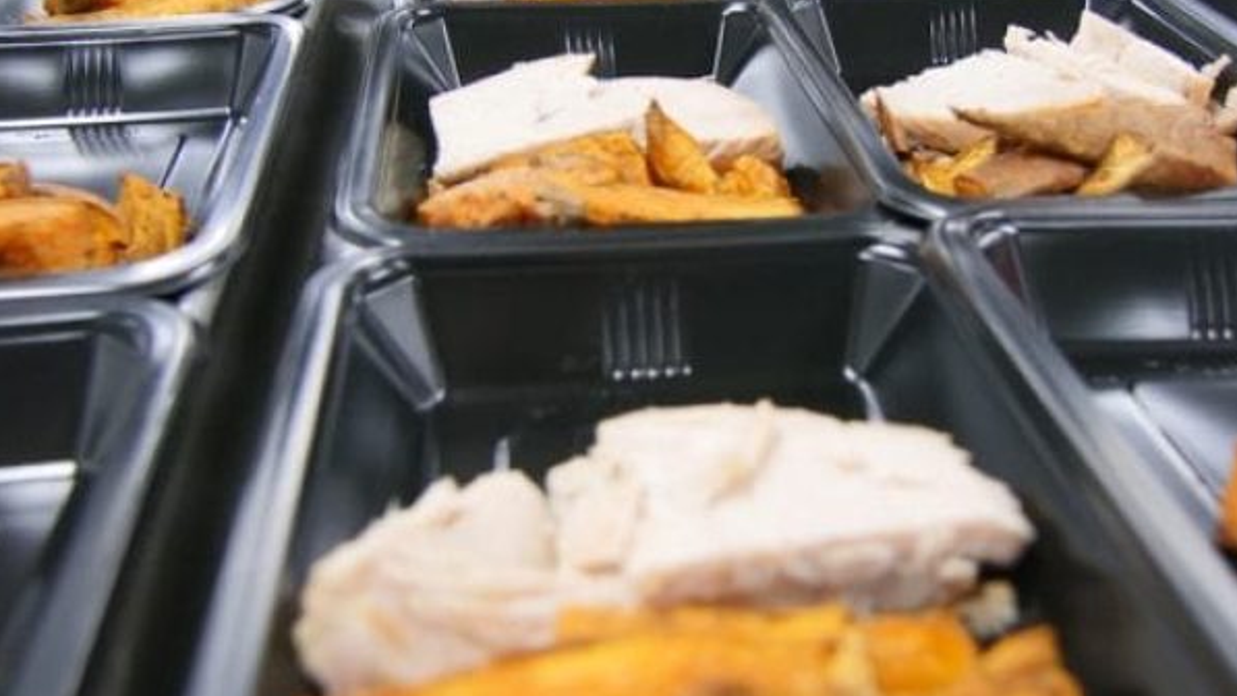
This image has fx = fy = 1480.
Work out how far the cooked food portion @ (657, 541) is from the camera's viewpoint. The distance from the camera to the cooked food portion @ (657, 541) is 21.3cm.
